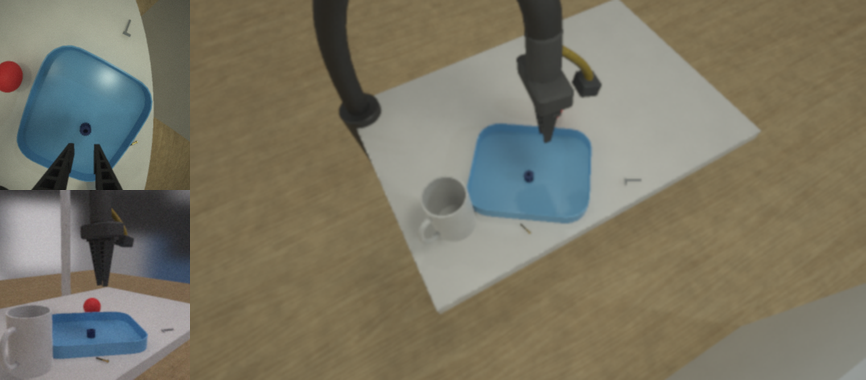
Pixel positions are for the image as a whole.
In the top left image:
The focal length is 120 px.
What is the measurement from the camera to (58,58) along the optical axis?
0.203 meters

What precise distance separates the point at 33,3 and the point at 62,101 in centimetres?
22.0

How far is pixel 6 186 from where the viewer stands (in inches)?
9.61

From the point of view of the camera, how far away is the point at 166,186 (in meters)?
1.163

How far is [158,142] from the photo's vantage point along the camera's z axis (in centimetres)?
100.3

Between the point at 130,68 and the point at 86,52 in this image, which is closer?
the point at 86,52

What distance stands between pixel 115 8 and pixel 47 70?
0.182 m

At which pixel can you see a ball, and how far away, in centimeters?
[7, 76], 15.3 centimeters

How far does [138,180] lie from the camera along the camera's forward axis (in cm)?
26.8

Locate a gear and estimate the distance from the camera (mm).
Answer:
[85, 127], 207 mm

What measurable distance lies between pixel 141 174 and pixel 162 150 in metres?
1.014

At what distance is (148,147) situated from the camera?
9.85 inches

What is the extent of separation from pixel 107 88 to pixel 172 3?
0.627 m

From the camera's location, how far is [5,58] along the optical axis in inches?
7.66

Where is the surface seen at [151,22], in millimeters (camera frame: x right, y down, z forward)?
(379, -488, 659)

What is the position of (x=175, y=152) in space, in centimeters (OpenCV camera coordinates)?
(91.8, 61.3, 105.2)

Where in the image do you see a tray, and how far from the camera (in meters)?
(77, 101), 0.218 meters

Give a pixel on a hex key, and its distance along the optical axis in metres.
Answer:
[127, 28], 0.201 metres

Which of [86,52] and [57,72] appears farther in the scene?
[57,72]

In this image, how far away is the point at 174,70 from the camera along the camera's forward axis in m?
0.573

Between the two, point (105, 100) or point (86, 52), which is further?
point (105, 100)
